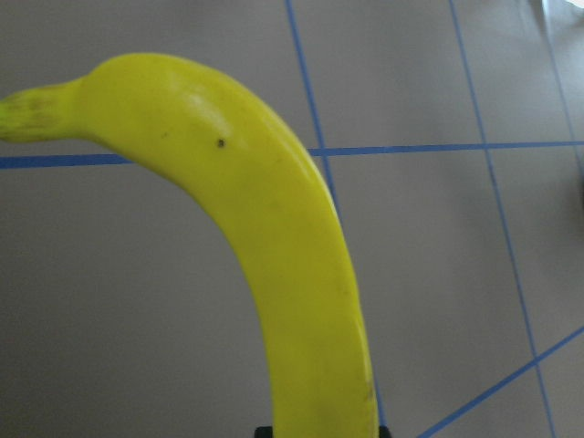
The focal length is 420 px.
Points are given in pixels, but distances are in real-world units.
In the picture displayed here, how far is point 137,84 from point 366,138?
48.4 centimetres

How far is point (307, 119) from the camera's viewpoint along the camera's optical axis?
530mm

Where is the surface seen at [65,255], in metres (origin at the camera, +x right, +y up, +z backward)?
(-0.194, -0.030, -0.362)

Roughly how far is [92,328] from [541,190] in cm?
82.3

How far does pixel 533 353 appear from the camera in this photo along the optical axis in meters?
0.724

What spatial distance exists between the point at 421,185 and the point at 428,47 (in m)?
0.243

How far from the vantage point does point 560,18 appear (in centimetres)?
101.7

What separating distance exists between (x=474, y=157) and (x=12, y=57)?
2.154ft

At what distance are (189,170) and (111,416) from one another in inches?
12.70

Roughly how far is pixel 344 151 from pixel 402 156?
11.2cm

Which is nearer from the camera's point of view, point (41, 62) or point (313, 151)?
point (41, 62)

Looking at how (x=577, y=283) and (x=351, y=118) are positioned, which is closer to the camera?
(x=351, y=118)

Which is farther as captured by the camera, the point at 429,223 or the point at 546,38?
the point at 546,38

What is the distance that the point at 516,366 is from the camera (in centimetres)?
68.8

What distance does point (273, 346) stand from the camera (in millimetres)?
127

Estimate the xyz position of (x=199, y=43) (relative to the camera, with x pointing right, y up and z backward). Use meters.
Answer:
(-0.101, 0.194, -0.463)

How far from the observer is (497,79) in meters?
0.805

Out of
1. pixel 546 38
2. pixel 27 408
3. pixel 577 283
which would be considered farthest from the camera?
pixel 546 38

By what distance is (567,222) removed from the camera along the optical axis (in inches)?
34.06

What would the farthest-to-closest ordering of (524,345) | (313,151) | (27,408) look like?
(524,345) → (313,151) → (27,408)

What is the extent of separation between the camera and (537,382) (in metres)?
0.716

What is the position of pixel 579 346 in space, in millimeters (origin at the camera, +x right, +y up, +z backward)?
(555, -242, -812)

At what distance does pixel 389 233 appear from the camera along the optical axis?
57.8cm
